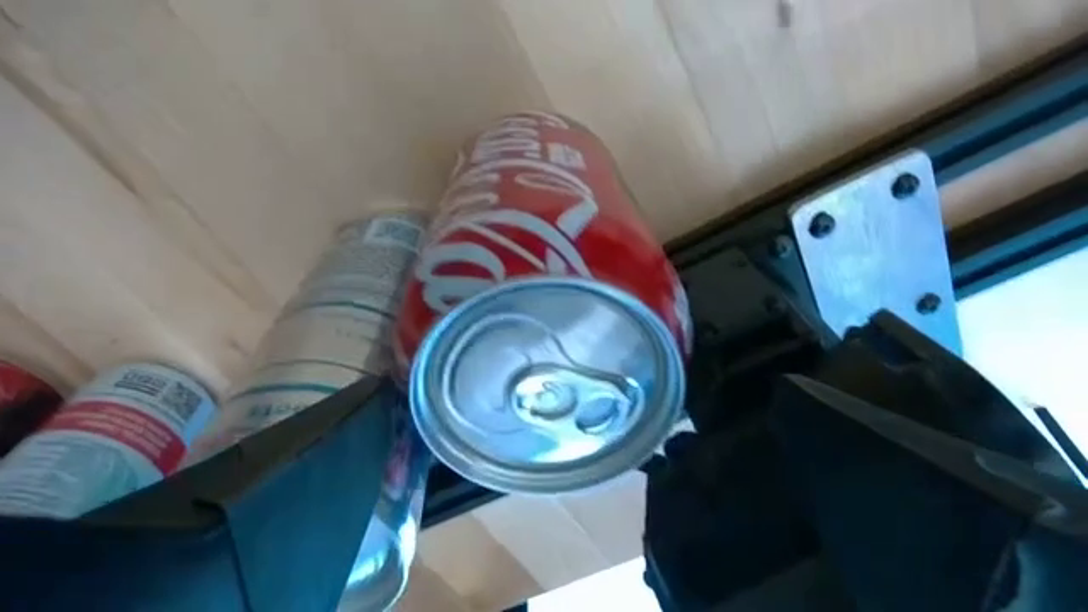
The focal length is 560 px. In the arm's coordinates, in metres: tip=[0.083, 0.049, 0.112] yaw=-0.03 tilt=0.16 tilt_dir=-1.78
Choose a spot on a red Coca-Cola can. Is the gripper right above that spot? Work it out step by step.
Red Coca-Cola can: at (543, 347)
Spot straight below the gripper: (594, 399)
Offset right in the picture ≈ -0.009 m
Offset up in the picture ≈ 0.012 m
Picture right, in the arm's axes = (cos(yaw), sin(yaw)) = (cos(-0.03), sin(-0.03)) = (1.000, -0.030)
Picture up, in the arm's axes = (-sin(yaw), cos(yaw)) = (0.030, 1.000)
Move = offset right * picture right + offset up * picture up = -0.009 * (1.000, -0.030) + 0.012 * (0.030, 1.000) = (-0.009, 0.012) m
New position = tip + move = (0.083, 0.049) + (-0.009, 0.012) = (0.074, 0.061) m
Distance to move = sqrt((-0.009)^2 + 0.012^2) = 0.015 m
Lined up (within 0.02 m)? 0.015 < 0.02, so yes
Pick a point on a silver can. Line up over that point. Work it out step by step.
Silver can: at (332, 323)
Spot straight below the gripper: (594, 399)
Offset right in the picture ≈ -0.067 m
Offset up in the picture ≈ -0.007 m, after correcting for the viewing angle (in raw pixels, the point is above the landing spot)
Picture right, in the arm's axes = (cos(yaw), sin(yaw)) = (cos(-0.03), sin(-0.03)) = (1.000, -0.030)
Picture up, in the arm's axes = (-sin(yaw), cos(yaw)) = (0.030, 1.000)
Move = offset right * picture right + offset up * picture up = -0.067 * (1.000, -0.030) + (-0.007) * (0.030, 1.000) = (-0.067, -0.005) m
New position = tip + move = (0.083, 0.049) + (-0.067, -0.005) = (0.016, 0.044) m
Distance to move = sqrt((-0.067)^2 + (-0.005)^2) = 0.067 m
Lined up to begin with (within 0.02 m)? 0.067 >= 0.02, so no
